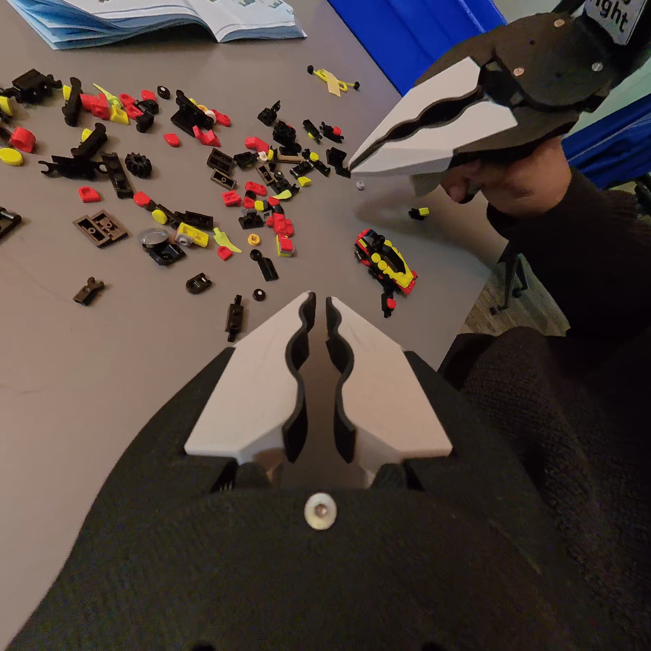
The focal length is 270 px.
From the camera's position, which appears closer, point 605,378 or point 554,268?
point 605,378

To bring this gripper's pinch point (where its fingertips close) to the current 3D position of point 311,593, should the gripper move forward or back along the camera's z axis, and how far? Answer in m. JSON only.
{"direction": "back", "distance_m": 0.112}

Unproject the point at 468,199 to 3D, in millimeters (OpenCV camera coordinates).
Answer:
(138, -121, 264)

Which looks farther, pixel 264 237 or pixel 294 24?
pixel 294 24

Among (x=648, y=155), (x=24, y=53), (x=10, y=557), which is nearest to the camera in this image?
(x=10, y=557)

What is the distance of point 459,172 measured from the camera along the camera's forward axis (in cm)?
22.1

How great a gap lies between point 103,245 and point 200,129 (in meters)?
0.117

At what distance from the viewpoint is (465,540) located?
1.83 inches

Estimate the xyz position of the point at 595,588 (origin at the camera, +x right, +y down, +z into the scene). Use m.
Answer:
(0.129, 0.126, 0.131)

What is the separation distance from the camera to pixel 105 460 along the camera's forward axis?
119 mm

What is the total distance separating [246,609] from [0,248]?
177 millimetres

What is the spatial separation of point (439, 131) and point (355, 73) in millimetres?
260

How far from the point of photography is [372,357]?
9.3 centimetres

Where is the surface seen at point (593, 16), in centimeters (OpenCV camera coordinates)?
(15.9, -18.4, 16.3)

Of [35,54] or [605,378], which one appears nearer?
[35,54]

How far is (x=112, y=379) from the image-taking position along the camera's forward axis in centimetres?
12.9

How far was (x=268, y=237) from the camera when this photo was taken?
19.9cm

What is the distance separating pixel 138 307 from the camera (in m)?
0.144

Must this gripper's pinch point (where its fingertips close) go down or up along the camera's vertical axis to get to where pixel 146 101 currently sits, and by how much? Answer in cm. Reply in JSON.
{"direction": "up", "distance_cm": 13.3}

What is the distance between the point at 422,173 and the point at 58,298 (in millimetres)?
232

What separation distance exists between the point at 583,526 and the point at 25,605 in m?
0.247

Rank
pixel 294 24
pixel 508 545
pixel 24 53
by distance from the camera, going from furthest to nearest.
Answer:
pixel 294 24, pixel 24 53, pixel 508 545

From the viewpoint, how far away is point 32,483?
0.349 ft

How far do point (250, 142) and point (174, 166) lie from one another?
65mm

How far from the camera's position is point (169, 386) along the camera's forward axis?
0.140 m

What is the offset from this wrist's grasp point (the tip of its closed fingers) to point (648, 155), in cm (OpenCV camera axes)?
(125.2, -64.5, 90.6)

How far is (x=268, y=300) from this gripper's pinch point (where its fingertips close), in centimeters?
4.9
